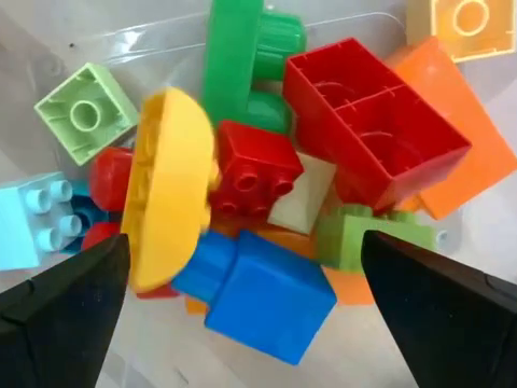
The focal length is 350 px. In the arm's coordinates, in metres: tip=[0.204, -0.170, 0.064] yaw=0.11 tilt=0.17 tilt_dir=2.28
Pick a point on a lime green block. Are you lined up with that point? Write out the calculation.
Lime green block: at (87, 112)
Going straight down, the gripper lands at: (254, 229)
Gap right in the image ≈ -0.074 m
Gap up in the image ≈ 0.042 m
Image right, in the arm's axes = (cos(yaw), sin(yaw)) = (cos(0.11), sin(0.11)) = (0.994, 0.110)
Image up, in the arm's axes = (-sin(yaw), cos(yaw)) = (-0.110, 0.994)
Move = gap right * image right + gap up * image up = -0.074 * (0.994, 0.110) + 0.042 * (-0.110, 0.994) = (-0.078, 0.034) m
Target = tip + move = (0.204, -0.170) + (-0.078, 0.034) = (0.126, -0.136) m
Length of the move = sqrt((-0.078)^2 + 0.034^2) = 0.085 m
Lined up (within 0.02 m)? 0.085 >= 0.02, so no
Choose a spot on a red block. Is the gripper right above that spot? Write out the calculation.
Red block: at (369, 128)
Going straight down, the gripper lands at: (254, 229)
Gap right in the image ≈ 0.040 m
Gap up in the image ≈ 0.038 m
Image right, in the arm's axes = (cos(yaw), sin(yaw)) = (cos(0.11), sin(0.11)) = (0.994, 0.110)
Image up, in the arm's axes = (-sin(yaw), cos(yaw)) = (-0.110, 0.994)
Move = gap right * image right + gap up * image up = 0.040 * (0.994, 0.110) + 0.038 * (-0.110, 0.994) = (0.036, 0.042) m
Target = tip + move = (0.204, -0.170) + (0.036, 0.042) = (0.240, -0.128) m
Length of the move = sqrt(0.036^2 + 0.042^2) = 0.055 m
Lined up (within 0.02 m)? 0.055 >= 0.02, so no
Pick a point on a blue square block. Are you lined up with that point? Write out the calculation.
Blue square block: at (274, 302)
Going straight down, the gripper lands at: (254, 229)
Gap right in the image ≈ 0.008 m
Gap up in the image ≈ -0.022 m
Image right, in the arm's axes = (cos(yaw), sin(yaw)) = (cos(0.11), sin(0.11)) = (0.994, 0.110)
Image up, in the arm's axes = (-sin(yaw), cos(yaw)) = (-0.110, 0.994)
Move = gap right * image right + gap up * image up = 0.008 * (0.994, 0.110) + (-0.022) * (-0.110, 0.994) = (0.010, -0.021) m
Target = tip + move = (0.204, -0.170) + (0.010, -0.021) = (0.214, -0.191) m
Length of the move = sqrt(0.010^2 + (-0.021)^2) = 0.023 m
Lined up (within 0.02 m)? 0.023 >= 0.02, so no
